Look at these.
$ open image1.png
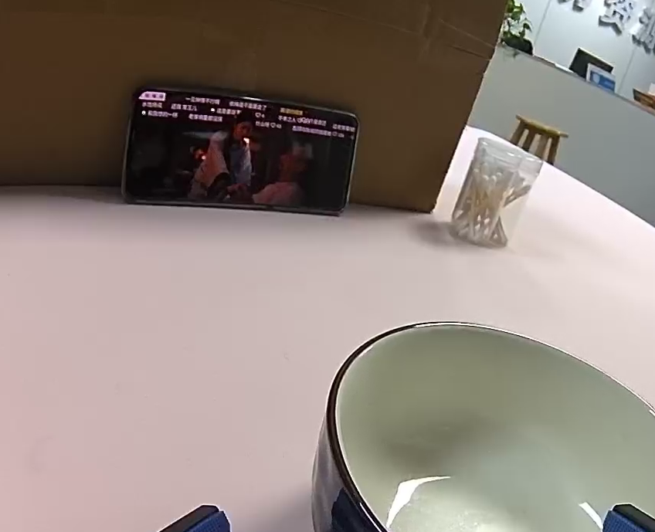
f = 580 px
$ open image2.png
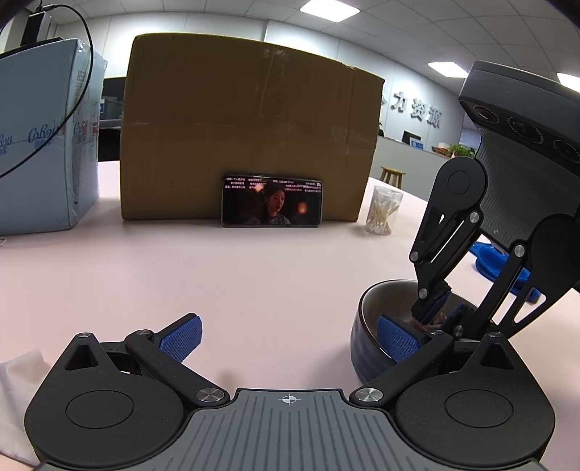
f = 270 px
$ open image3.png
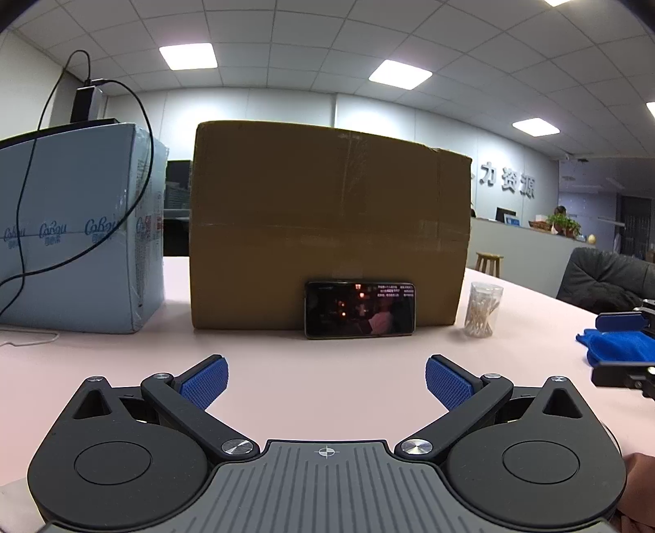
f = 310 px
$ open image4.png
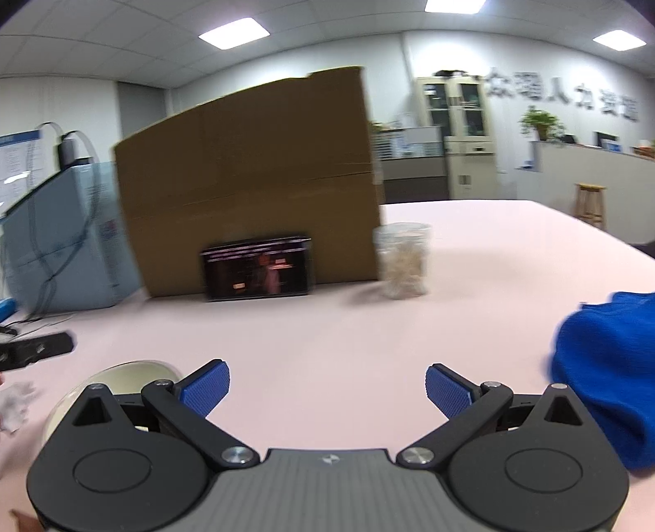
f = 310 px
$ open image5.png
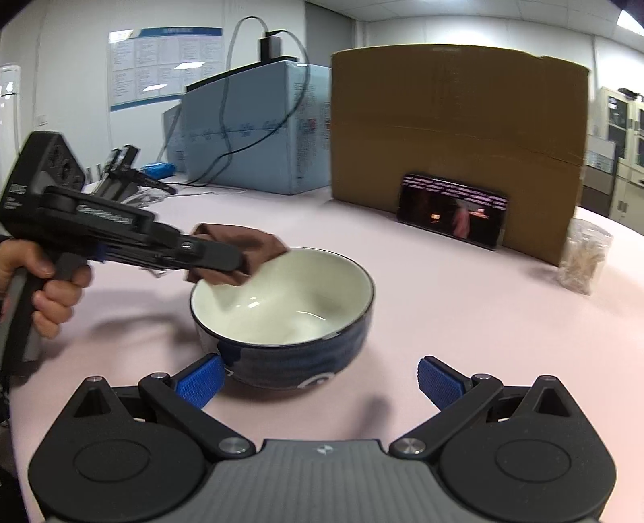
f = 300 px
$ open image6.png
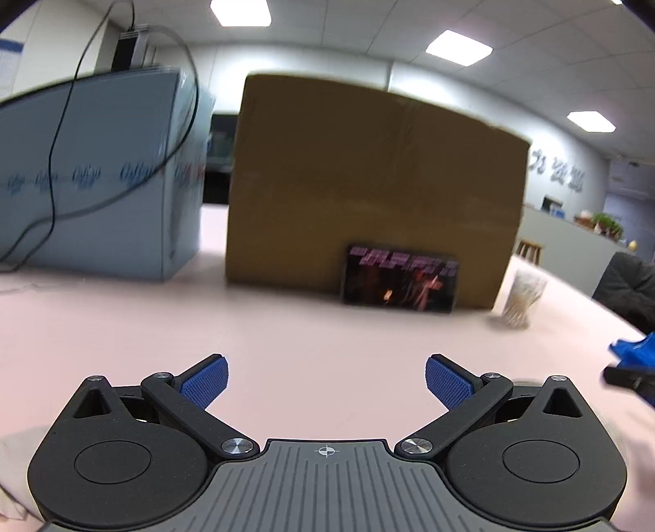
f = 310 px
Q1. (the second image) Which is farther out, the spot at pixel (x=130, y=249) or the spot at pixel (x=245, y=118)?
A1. The spot at pixel (x=245, y=118).

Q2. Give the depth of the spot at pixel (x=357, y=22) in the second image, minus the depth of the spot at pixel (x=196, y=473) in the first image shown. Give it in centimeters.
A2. 232.2 cm.

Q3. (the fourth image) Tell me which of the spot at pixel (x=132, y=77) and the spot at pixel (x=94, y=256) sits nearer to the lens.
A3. The spot at pixel (x=94, y=256).

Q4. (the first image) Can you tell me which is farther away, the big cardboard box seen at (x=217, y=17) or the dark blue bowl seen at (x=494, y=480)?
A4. The big cardboard box.

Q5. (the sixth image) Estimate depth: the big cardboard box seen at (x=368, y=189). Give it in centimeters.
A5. 35.9 cm.

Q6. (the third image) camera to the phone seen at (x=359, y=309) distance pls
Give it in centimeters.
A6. 40.4 cm.

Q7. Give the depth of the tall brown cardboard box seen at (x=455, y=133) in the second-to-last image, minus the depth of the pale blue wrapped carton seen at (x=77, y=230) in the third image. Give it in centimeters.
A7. 8.6 cm.

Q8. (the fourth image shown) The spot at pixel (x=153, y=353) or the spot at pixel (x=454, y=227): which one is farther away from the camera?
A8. The spot at pixel (x=454, y=227).

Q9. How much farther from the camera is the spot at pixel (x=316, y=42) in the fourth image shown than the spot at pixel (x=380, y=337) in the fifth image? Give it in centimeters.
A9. 319.8 cm.

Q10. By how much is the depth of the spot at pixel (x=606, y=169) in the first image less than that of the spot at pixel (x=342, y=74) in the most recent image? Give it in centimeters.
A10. 51.4 cm.

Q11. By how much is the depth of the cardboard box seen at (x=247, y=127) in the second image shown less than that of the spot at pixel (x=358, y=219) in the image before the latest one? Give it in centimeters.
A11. 11.8 cm.

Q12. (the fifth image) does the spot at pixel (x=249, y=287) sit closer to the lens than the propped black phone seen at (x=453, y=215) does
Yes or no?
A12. Yes.

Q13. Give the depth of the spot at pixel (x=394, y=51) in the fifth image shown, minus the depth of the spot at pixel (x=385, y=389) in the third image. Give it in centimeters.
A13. 8.0 cm.

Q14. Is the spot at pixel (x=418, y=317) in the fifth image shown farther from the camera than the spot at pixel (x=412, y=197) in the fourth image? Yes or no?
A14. No.

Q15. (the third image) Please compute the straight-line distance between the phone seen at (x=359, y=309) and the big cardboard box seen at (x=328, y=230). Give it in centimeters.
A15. 11.3 cm.

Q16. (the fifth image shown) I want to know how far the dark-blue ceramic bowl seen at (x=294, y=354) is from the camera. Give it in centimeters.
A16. 12.9 cm.

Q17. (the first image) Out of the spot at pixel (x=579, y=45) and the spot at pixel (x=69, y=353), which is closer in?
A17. The spot at pixel (x=69, y=353).

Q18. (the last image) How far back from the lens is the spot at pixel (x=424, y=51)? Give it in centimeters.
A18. 278.1 cm.

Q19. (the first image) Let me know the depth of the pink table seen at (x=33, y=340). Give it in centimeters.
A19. 20.9 cm.

